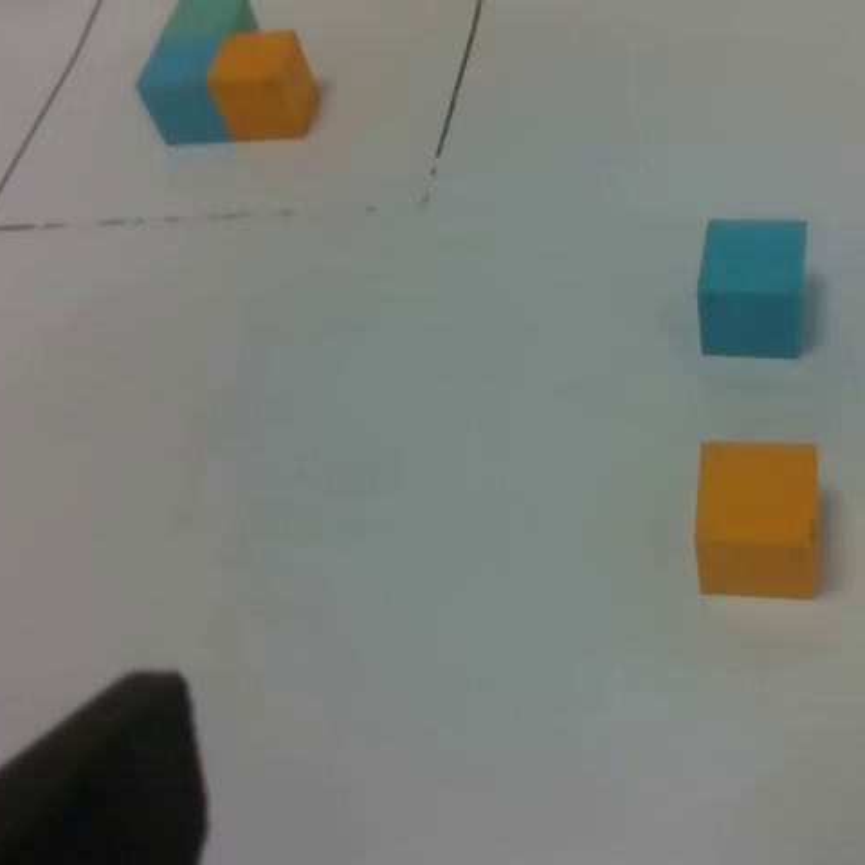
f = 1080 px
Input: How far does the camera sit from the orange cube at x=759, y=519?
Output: That's 35.2 centimetres.
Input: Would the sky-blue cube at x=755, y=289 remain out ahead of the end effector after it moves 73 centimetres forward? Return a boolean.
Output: False
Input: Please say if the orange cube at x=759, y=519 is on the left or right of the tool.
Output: I'd say right.
